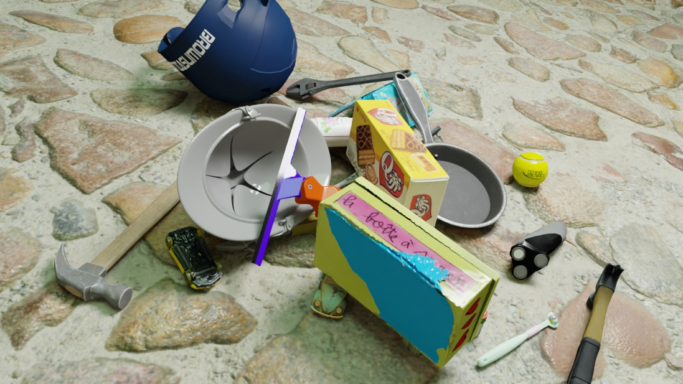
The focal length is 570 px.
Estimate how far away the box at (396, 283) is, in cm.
69.1
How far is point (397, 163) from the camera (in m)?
0.857
